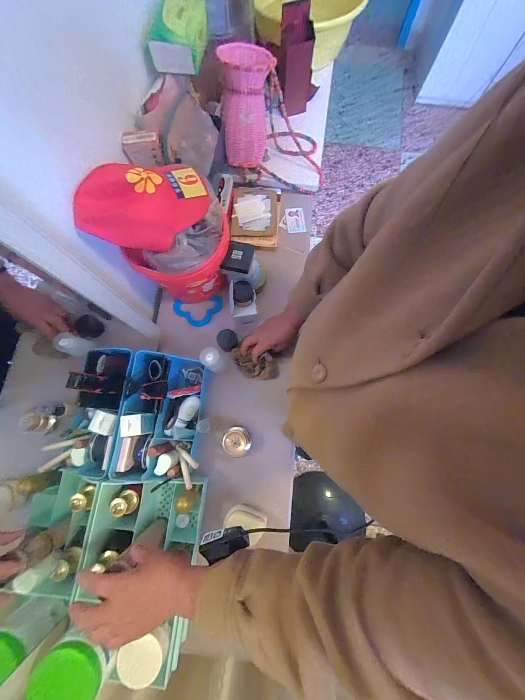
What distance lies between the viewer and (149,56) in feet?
1.764

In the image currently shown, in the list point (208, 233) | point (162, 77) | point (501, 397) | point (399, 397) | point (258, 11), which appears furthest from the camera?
point (258, 11)

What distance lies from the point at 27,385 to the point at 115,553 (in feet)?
1.549

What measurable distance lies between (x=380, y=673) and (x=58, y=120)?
1132 millimetres

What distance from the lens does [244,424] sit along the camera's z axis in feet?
2.105

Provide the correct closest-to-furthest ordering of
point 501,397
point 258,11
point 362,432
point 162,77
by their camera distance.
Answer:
point 501,397, point 362,432, point 162,77, point 258,11

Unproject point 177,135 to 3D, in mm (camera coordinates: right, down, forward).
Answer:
(-203, -509, 605)

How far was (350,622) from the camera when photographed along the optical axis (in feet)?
0.719

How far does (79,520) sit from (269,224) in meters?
0.842

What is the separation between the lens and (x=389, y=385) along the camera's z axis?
20.2 cm

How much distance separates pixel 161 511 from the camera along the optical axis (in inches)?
21.70

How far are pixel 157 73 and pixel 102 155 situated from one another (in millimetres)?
309

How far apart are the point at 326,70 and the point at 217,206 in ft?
2.734

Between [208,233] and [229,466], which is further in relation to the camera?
[229,466]

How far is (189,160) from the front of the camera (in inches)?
26.45

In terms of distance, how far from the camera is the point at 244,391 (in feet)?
2.140

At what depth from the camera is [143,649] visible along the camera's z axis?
38.0 centimetres

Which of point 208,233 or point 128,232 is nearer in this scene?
point 128,232

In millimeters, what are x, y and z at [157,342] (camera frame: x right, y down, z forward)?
(-278, -18, 659)

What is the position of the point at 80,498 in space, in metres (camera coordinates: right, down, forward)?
(-0.339, 0.278, 0.456)

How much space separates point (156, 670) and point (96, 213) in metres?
0.719

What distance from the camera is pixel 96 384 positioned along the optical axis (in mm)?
502
